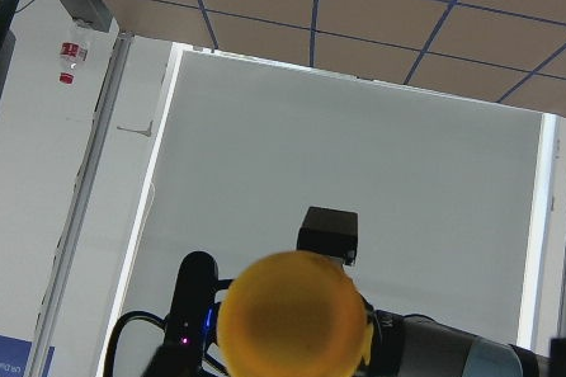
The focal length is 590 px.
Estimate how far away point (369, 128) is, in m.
2.475
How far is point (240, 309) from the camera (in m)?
0.159
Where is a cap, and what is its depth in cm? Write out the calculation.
Location: (292, 319)
Endpoints: (221, 348), (364, 310)
Size in pixels = sqrt((364 - 221)**2 + (348 - 310)**2) = 148 px
Actual size ~ 4.0 cm
Depth = focal length * actual size / size in pixels = 590 * 4.0 / 148 = 15.9 cm
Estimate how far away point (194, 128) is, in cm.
246.0
